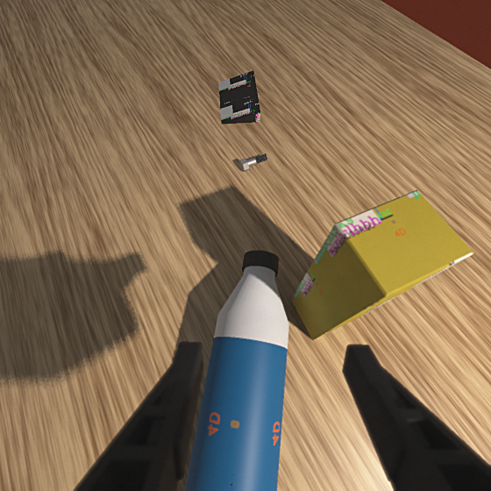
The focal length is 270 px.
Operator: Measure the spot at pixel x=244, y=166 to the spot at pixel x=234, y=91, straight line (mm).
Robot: 134 millimeters
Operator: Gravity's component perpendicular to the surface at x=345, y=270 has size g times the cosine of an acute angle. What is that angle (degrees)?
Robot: 90°
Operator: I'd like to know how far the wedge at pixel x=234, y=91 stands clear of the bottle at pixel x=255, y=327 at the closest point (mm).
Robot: 197 millimeters
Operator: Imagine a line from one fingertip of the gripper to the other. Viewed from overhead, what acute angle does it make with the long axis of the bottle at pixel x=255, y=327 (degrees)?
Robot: 82°
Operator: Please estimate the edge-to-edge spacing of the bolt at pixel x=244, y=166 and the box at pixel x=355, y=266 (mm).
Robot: 149 millimeters
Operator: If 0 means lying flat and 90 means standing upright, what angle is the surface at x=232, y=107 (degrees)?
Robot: 17°
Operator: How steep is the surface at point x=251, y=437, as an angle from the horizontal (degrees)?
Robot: 16°
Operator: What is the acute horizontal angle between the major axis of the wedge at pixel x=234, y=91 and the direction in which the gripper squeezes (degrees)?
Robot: 84°
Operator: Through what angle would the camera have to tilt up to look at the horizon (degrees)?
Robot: 64°
